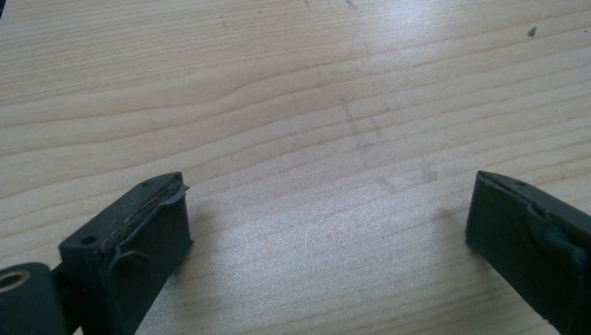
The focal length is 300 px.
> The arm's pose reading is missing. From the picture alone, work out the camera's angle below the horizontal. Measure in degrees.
around 64°
